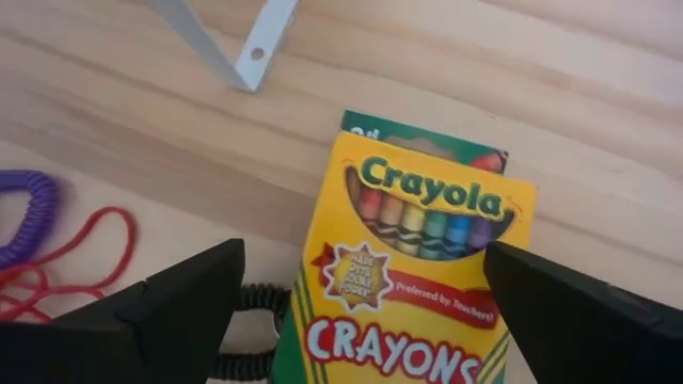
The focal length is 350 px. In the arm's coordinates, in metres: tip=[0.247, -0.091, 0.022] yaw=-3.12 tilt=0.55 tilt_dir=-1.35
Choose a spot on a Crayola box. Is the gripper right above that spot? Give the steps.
Crayola box: pixel (406, 266)
Where the gripper would land: (372, 253)
Gap right in the picture: about 0.011 m
Gap up in the picture: about -0.004 m
Picture right, in the arm's axes = (cos(yaw), sin(yaw)) = (cos(-3.12), sin(-3.12)) = (-1.000, -0.022)
Picture up, in the arm's axes = (-sin(yaw), cos(yaw)) = (0.022, -1.000)
Move = gap right * picture right + gap up * picture up = 0.011 * (-1.000, -0.022) + (-0.004) * (0.022, -1.000) = (-0.011, 0.004) m
Target = tip + move = (0.247, -0.091) + (-0.011, 0.004) = (0.236, -0.087) m
Distance to move = sqrt((-0.011)^2 + 0.004^2) = 0.012 m
Lined up (within 0.02 m)? 0.012 < 0.02, so yes
